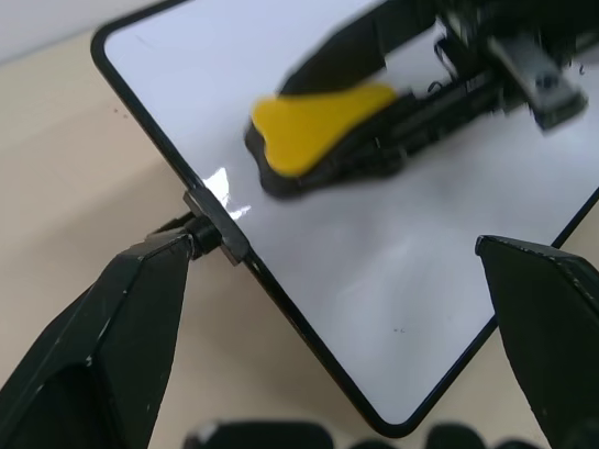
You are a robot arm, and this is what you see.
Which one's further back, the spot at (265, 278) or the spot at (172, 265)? The spot at (265, 278)
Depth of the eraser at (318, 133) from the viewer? 157 millimeters
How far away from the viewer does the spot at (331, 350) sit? 158 millimeters
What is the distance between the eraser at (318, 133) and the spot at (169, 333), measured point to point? 94 millimeters
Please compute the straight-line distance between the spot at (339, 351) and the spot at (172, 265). 87 millimeters
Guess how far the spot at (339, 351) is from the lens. 159 millimeters
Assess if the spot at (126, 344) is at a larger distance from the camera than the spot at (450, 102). Nope
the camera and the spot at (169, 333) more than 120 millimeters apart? Nope
